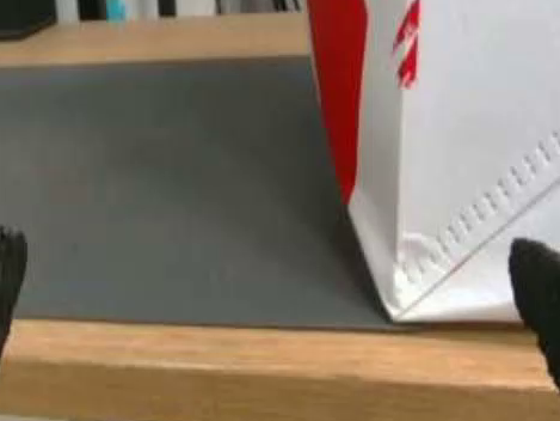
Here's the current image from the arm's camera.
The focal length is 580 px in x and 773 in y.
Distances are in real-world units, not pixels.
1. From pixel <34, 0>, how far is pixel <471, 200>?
roughly 28.4 inches
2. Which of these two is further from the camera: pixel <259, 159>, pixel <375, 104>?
pixel <259, 159>
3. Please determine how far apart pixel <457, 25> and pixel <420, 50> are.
roughly 0.5 inches
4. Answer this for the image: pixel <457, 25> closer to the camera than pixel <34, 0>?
yes
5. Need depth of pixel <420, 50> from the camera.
roughly 8.8 inches
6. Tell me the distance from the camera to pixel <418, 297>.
roughly 9.8 inches
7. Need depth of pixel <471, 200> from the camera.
roughly 9.3 inches
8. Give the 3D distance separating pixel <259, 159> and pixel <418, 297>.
roughly 6.9 inches
